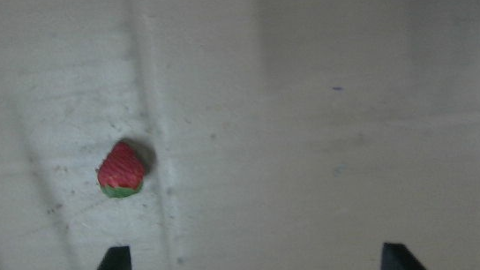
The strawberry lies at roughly 0.279 metres from the camera.
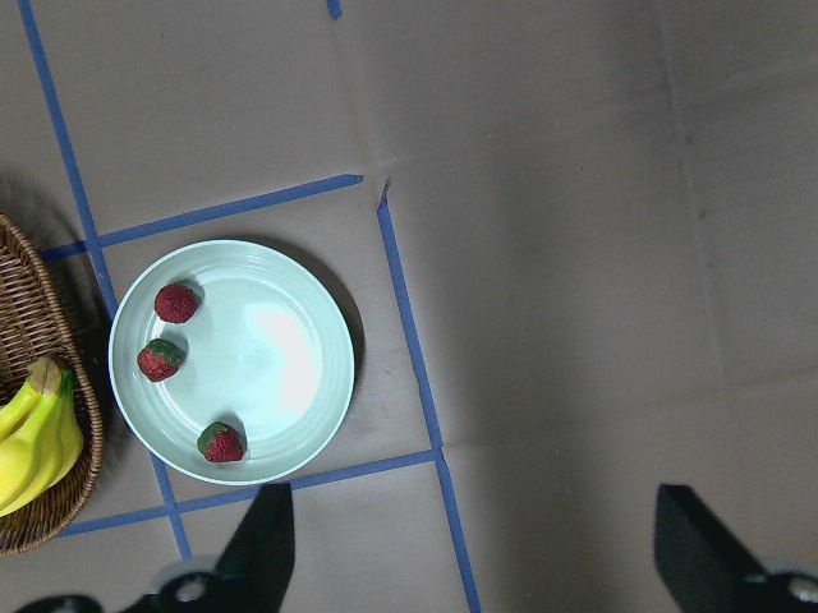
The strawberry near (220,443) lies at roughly 0.474 metres from the camera.
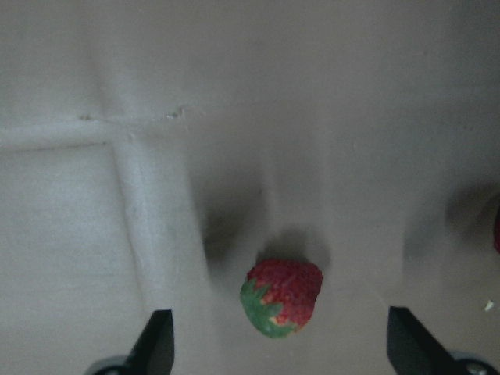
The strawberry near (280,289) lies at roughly 0.147 metres from the camera.
